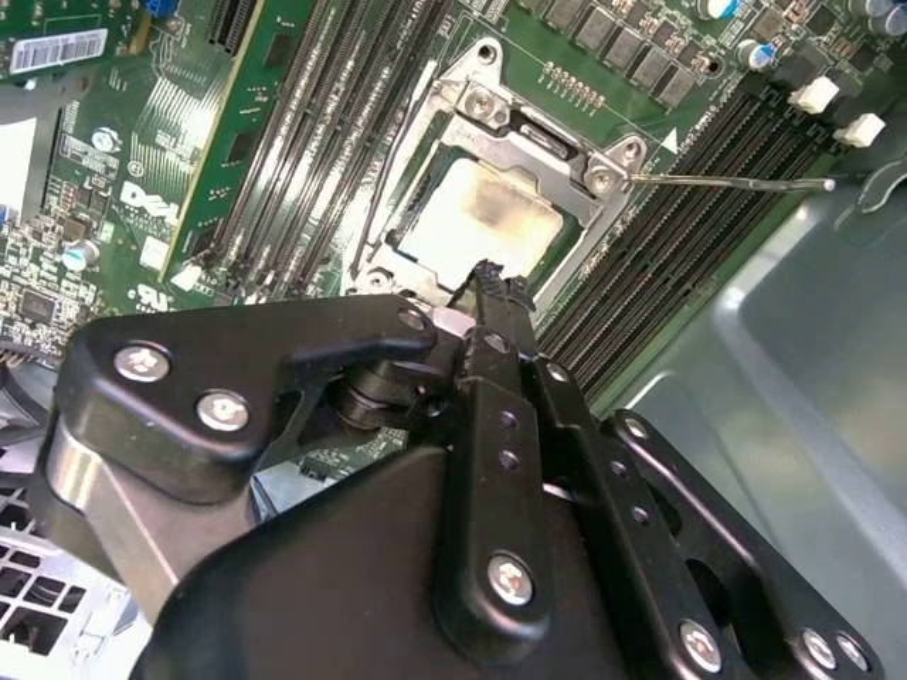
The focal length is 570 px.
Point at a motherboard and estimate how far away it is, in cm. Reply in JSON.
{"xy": [257, 152], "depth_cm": 17.7}
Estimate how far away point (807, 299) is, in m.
0.18
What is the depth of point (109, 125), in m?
0.18
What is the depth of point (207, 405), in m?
0.07
